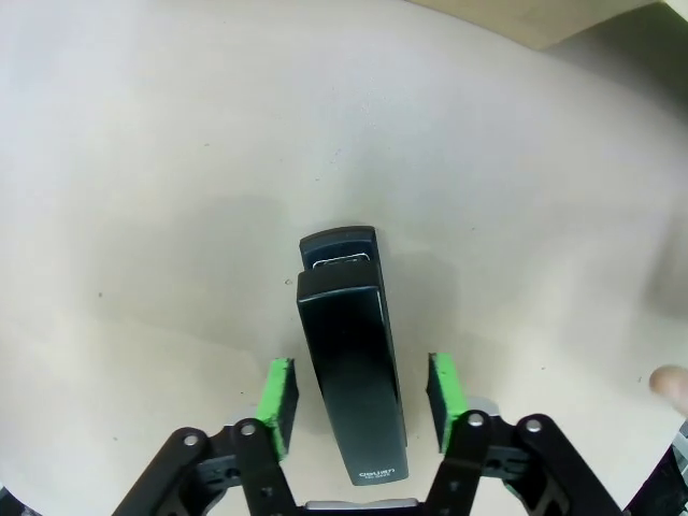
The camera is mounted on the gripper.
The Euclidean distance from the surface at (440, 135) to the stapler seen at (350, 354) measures 9.8 cm.
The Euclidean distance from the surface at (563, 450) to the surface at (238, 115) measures 17.0 cm.
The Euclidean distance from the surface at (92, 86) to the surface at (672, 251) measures 32.5 cm.
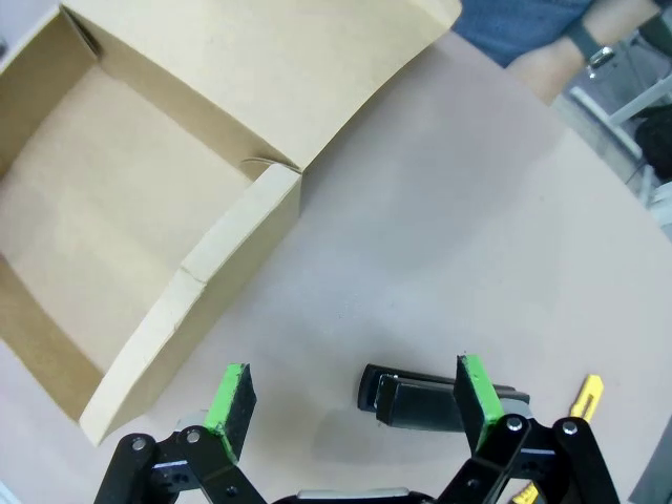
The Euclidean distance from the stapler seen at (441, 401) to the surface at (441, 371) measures 5.4 cm.
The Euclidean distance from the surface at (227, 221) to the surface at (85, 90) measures 23.2 cm.
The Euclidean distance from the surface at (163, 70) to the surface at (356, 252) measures 17.5 cm.
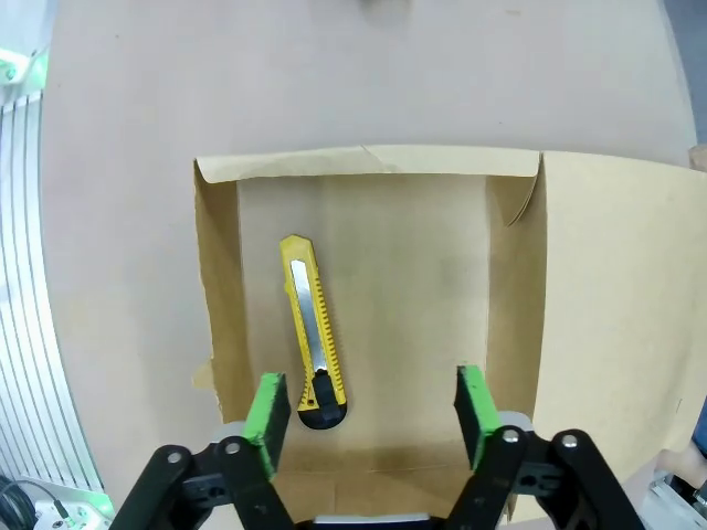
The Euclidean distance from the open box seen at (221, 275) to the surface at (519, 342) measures 19.0 cm.
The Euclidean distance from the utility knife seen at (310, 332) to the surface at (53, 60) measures 34.4 cm.
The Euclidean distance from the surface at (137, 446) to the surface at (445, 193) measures 33.8 cm.
